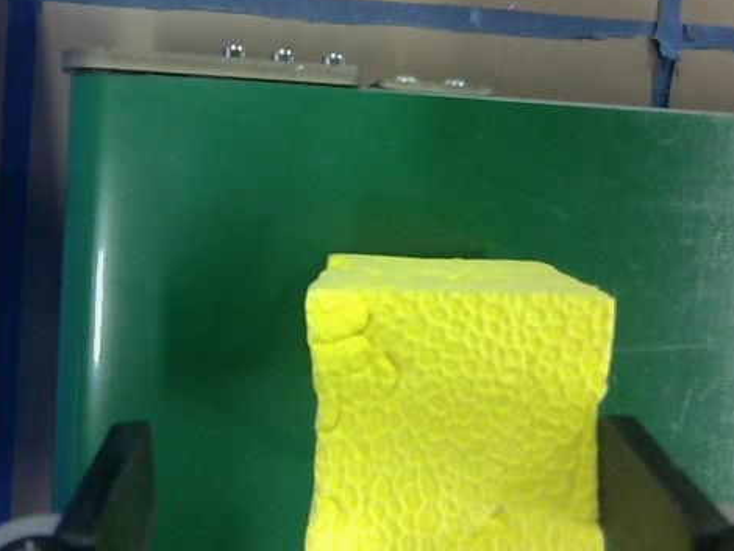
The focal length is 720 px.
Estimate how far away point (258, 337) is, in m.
0.196
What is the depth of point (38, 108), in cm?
25.6
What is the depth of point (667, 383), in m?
0.210
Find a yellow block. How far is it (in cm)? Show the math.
Pixel: (459, 414)
Edge pixels: (315, 402), (599, 404)
Apparent size = √((599 - 315)² + (404 - 402)²) = 284 px
Physical size ≈ 5.6 cm
Depth = focal length · physical size / apparent size = 720 · 5.6 / 284 = 14.2 cm
